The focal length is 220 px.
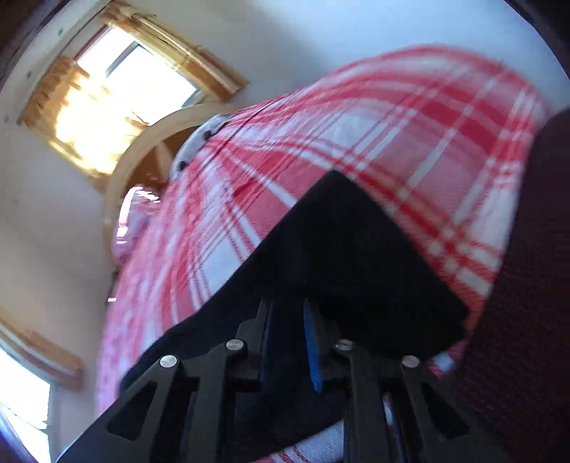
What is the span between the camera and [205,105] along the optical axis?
1431 mm

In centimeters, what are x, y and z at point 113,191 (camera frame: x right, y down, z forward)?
(-148.8, -45.6, 139.2)

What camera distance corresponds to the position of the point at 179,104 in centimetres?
142.8

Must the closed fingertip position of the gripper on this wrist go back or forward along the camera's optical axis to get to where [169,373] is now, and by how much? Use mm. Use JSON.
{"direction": "back", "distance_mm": 71}

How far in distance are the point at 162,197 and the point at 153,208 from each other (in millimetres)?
180

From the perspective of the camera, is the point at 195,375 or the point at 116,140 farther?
the point at 116,140

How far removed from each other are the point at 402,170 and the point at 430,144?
3.2cm

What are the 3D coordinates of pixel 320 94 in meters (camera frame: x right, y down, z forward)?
(0.054, -0.244, 0.292)

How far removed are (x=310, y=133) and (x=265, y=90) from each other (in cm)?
187.2

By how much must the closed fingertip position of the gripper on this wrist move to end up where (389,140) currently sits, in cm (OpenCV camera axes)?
(7.6, -11.6, 1.0)

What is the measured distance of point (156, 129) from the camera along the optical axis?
1.355 m

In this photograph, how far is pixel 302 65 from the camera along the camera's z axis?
1383 mm

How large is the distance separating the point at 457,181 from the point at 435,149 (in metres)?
0.030

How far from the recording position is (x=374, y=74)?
20.0cm

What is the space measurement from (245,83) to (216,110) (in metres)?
0.340

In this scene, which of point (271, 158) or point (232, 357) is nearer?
point (232, 357)

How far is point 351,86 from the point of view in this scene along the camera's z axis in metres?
0.219

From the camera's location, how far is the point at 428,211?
0.111 m

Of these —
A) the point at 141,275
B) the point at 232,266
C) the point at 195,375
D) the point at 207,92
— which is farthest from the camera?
the point at 207,92

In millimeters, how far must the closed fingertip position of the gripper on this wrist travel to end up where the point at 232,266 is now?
71

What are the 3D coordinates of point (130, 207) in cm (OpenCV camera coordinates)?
(-105.7, -24.8, 118.0)

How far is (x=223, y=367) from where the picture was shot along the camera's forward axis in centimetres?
6.4

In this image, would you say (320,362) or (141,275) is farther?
(141,275)

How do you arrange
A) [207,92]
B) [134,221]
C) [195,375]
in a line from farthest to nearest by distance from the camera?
[207,92] > [134,221] > [195,375]

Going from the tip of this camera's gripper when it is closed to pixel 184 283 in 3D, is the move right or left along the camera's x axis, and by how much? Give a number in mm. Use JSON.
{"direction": "left", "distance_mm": 120}

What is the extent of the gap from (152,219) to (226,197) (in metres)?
1.110

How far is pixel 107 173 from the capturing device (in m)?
1.332
